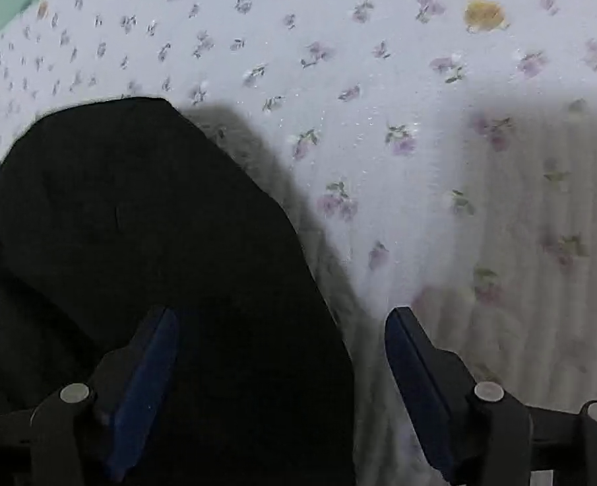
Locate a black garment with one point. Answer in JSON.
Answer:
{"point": [152, 271]}
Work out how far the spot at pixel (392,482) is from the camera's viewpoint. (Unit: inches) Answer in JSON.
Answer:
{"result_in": 4.9}
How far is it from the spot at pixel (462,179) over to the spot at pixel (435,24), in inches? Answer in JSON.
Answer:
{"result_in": 2.7}
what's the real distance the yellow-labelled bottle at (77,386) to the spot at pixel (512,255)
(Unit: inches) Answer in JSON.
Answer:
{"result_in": null}
